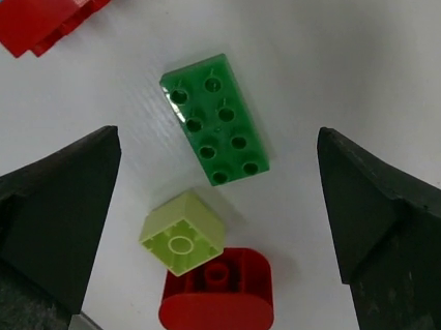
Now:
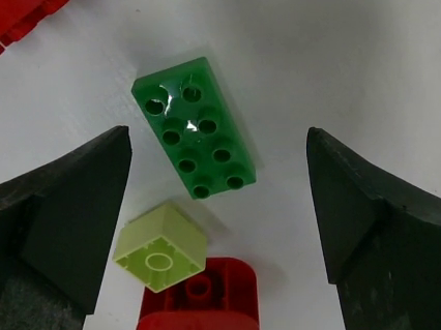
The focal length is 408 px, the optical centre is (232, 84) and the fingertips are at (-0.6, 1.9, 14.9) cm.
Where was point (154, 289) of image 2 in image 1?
[176, 272]
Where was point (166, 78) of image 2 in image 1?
[190, 72]
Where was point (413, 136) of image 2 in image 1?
[416, 131]
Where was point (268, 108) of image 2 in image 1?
[280, 101]
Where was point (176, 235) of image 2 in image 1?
[197, 219]
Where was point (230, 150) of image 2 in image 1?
[246, 138]
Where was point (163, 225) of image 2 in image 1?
[185, 208]
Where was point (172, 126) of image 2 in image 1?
[194, 115]
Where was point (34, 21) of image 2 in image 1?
[82, 17]
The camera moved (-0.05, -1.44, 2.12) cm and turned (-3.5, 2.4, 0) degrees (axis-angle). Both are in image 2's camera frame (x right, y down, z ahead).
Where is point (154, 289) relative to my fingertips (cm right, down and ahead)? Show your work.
Match in image 1: (176, 272)
Lens distortion: small
Corrected for the turn = (176, 272) rotated by (3.5, -2.4, 0) degrees = (160, 244)
Disparity in y = 244 - 289 = -45 px
Pixels from centre = 244 - 84 = 160 px
Depth = (focal length * move down - pixels from centre * move ahead) / disparity = (408 * (-1.44) - 160 * 2.12) / (-45) = (-587.52 - 339.2) / (-45) = -926.72 / (-45) = 20.6 cm
Right of the camera ≈ -4.0 cm
Down from the camera ≈ 10.5 cm
From the fingertips = (right, down, depth) - fingertips = (-4.0, 10.5, 20.6) - (-0.6, 1.9, 14.9) = (-3.4, 8.6, 5.7) cm
Would closing now pinch that exact spot? no
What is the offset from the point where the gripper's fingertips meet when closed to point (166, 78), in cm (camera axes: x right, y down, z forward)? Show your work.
Match in image 1: (190, 72)
Lens distortion: small
Corrected for the turn = (190, 72) rotated by (3.5, -2.4, 0) degrees = (172, 47)
Disparity in y = 47 - 78 = -31 px
Pixels from centre = 47 - 84 = -37 px
Depth = (focal length * move down - pixels from centre * move ahead) / disparity = (408 * (-1.44) - (-37) * 2.12) / (-31) = (-587.52 - (-78.44)) / (-31) = -509.08 / (-31) = 16.4 cm
Right of the camera = (x - centre x) * depth / focal length = (166 - 232) * 16.4 / 408 = -2.7 cm
Down from the camera = (y - centre y) * depth / focal length = (78 - 84) * 16.4 / 408 = -0.2 cm
From the fingertips = (right, down, depth) - fingertips = (-2.7, -0.2, 16.4) - (-0.6, 1.9, 14.9) = (-2.1, -2.1, 1.5) cm
Would closing now pinch that exact spot? no
